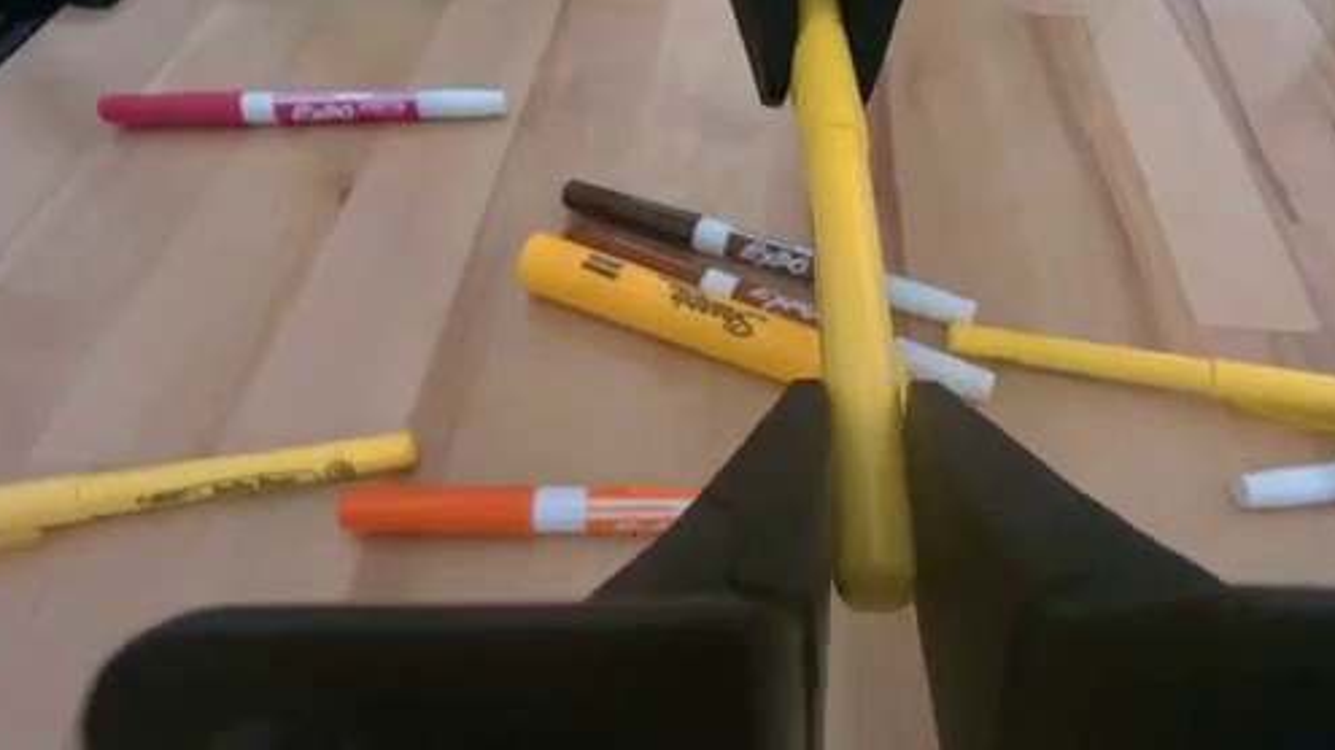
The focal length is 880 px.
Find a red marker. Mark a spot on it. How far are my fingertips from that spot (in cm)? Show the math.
Where the fingertips would meet: pixel (864, 422), depth ≈ 10.9 cm
Red marker: pixel (306, 106), depth ≈ 30.6 cm
Ahead = object depth − fingertip depth = 30.6 − 10.9 = 19.7 cm
Right of the fingertips ≈ -17.7 cm
Down from the fingertips ≈ -7.7 cm
Straight-line distance = √(ahead² + right² + down²) = √(19.7² + (-17.7)² + (-7.7)²) = 27.6 cm
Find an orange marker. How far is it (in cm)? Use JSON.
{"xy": [532, 508], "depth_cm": 21.3}
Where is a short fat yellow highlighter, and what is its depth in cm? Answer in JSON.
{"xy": [667, 308], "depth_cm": 24.8}
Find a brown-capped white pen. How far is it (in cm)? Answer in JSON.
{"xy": [737, 249], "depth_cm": 27.7}
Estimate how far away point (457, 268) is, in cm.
27.1
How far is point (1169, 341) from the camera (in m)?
0.27
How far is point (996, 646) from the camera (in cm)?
6.9
